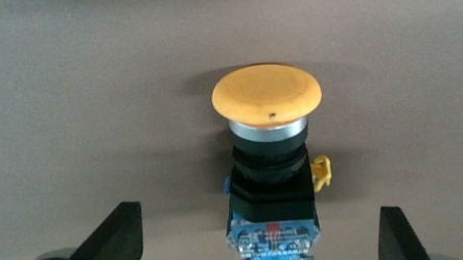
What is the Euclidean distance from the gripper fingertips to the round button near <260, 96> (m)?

0.063

